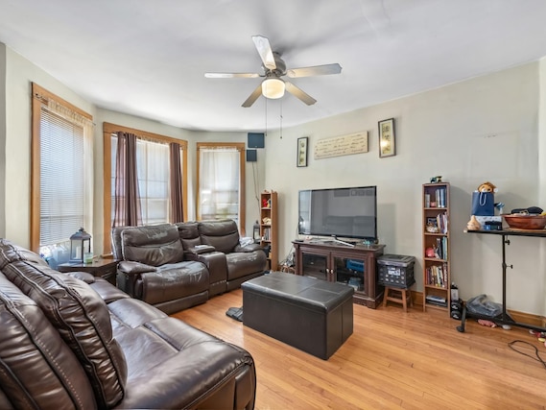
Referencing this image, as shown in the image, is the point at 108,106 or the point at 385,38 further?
the point at 108,106

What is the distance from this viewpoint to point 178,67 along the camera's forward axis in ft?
8.59

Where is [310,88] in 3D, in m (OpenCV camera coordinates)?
(0.46, -1.41, 3.11)

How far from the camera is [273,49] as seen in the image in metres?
2.29

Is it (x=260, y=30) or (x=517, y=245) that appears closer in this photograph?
(x=260, y=30)

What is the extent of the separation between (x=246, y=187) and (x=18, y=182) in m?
3.14

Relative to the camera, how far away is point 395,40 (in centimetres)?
214

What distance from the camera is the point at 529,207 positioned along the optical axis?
2453 mm

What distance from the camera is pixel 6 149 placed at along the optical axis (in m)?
2.28

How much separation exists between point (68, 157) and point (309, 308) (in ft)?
11.1

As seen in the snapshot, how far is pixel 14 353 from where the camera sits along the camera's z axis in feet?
2.26

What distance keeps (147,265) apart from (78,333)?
7.92ft

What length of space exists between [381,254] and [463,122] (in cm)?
180

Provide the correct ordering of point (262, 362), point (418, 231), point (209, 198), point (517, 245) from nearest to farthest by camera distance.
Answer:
point (262, 362) → point (517, 245) → point (418, 231) → point (209, 198)

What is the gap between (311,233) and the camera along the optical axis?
3.85m

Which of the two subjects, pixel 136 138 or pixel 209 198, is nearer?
pixel 136 138

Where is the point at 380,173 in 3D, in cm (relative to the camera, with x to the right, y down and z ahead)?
(149, -44, 354)

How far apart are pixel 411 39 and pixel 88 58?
2.94m

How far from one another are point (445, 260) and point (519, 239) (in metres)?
0.69

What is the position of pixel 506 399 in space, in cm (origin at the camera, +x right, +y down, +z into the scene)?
(148, 124, 161)

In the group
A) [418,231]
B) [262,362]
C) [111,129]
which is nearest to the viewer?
[262,362]

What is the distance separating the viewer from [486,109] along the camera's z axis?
2764 mm

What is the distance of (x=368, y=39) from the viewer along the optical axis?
7.00ft
